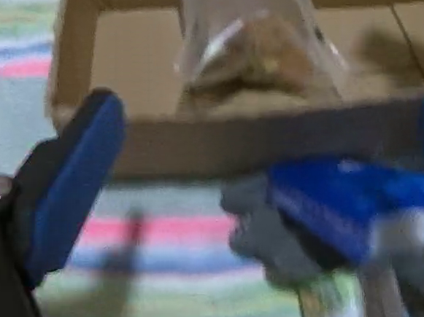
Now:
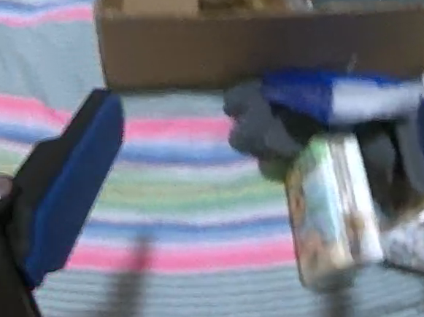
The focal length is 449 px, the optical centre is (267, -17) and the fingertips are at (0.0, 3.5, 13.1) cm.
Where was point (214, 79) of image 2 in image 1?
[207, 170]
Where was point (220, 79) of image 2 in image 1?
[214, 170]
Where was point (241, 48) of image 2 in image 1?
[241, 137]
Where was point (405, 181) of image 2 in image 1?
out of view
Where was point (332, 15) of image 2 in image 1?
[365, 107]
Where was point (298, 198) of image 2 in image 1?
out of view
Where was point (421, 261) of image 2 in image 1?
out of view
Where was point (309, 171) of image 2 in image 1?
[332, 308]
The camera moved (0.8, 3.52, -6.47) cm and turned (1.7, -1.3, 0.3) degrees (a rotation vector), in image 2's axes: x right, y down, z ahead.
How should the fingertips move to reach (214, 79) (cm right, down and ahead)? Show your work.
Match in image 1: (207, 170)
Lens distortion: too large to triangulate
Estimated depth ≈ 25.2 cm
Right of the camera = (x − centre x) × depth ÷ focal length = (214 − 267) × 25.2 ÷ 449 = -3.0 cm
Down from the camera = (y − centre y) × depth ÷ focal length = (79 − (-17)) × 25.2 ÷ 449 = 5.4 cm
From the fingertips = (right, down, depth) − fingertips = (-3.0, 5.4, 25.2) − (0.0, 3.5, 13.1) = (-3.0, 1.9, 12.1) cm
Would the fingertips close on that exact spot? no
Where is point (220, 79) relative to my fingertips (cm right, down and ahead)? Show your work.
Match in image 1: (214, 170)
Lens distortion: too large to triangulate
Estimated depth ≈ 25.3 cm
Right of the camera = (x − centre x) × depth ÷ focal length = (220 − 267) × 25.3 ÷ 449 = -2.6 cm
Down from the camera = (y − centre y) × depth ÷ focal length = (79 − (-17)) × 25.3 ÷ 449 = 5.4 cm
From the fingertips = (right, down, depth) − fingertips = (-2.6, 5.4, 25.3) − (0.0, 3.5, 13.1) = (-2.6, 1.9, 12.2) cm
Would the fingertips close on that exact spot? no
